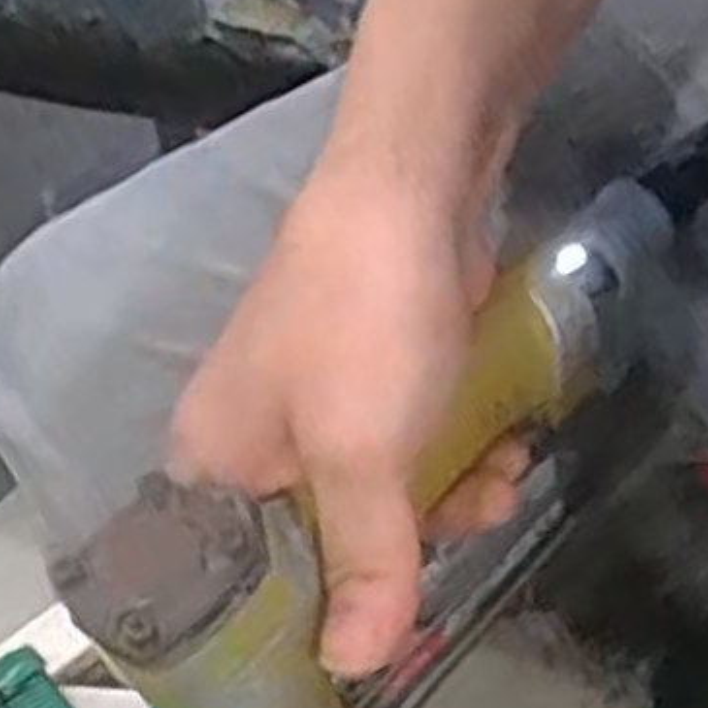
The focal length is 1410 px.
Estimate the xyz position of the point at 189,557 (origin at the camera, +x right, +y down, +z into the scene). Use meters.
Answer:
(-0.041, 0.050, 0.349)

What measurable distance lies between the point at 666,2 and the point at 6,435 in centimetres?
29.8

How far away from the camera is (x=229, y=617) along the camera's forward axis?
0.345 m

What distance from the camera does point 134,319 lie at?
53.1cm

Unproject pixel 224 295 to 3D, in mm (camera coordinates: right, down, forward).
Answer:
(-46, -21, 519)

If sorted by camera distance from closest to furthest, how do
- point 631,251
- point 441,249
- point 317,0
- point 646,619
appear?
point 441,249 < point 631,251 < point 317,0 < point 646,619

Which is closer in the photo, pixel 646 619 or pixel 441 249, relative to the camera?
pixel 441 249

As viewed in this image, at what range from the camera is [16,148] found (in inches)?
55.55

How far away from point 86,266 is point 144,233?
0.094 feet

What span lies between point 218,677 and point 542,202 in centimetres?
21.0

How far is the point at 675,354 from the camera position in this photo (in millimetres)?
499

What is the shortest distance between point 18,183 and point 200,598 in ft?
3.660

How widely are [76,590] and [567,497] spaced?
181mm

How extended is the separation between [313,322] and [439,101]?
0.064 metres

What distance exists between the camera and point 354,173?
1.195 feet

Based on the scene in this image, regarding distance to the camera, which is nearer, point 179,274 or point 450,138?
point 450,138

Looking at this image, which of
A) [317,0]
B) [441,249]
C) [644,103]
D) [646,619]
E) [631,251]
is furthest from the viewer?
[646,619]

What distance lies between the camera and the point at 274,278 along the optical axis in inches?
14.65

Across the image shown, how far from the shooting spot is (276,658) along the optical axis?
364mm

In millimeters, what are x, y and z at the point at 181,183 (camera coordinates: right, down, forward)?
(-64, -63, 543)

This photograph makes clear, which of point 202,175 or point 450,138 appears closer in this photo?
point 450,138

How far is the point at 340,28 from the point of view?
2.350 ft

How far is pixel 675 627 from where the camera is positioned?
96.3 centimetres
